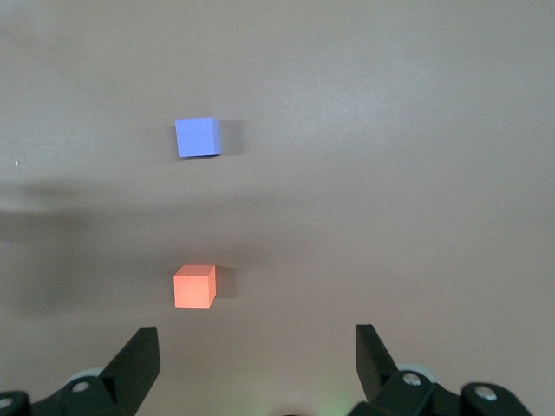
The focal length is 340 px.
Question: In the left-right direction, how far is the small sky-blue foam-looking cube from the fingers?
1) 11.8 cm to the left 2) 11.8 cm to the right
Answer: 1

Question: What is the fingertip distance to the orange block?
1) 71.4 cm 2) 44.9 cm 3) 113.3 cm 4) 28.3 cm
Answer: 2

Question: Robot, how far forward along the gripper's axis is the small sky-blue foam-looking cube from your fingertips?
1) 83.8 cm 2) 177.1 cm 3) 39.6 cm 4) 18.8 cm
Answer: 3

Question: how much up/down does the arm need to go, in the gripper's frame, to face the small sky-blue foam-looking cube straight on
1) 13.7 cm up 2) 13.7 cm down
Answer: 1

